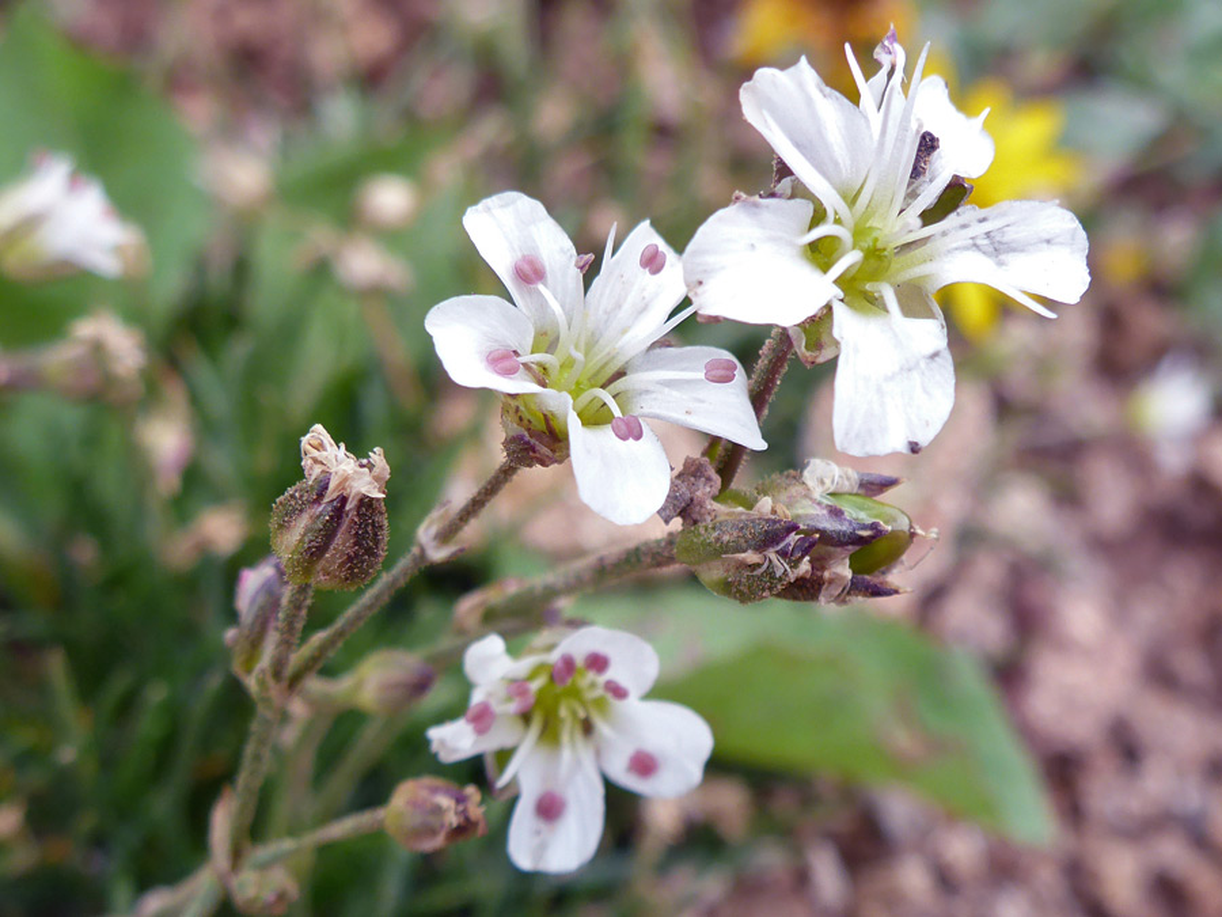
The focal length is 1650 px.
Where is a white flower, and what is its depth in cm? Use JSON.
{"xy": [879, 239], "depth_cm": 5.3}
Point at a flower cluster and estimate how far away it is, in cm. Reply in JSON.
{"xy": [626, 378], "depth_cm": 5.3}
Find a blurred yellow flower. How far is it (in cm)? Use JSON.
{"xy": [1010, 180], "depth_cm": 11.1}
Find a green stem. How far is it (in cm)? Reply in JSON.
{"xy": [268, 713], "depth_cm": 5.5}
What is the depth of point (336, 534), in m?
0.05
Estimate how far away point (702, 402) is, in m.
0.05
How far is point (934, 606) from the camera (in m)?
0.12
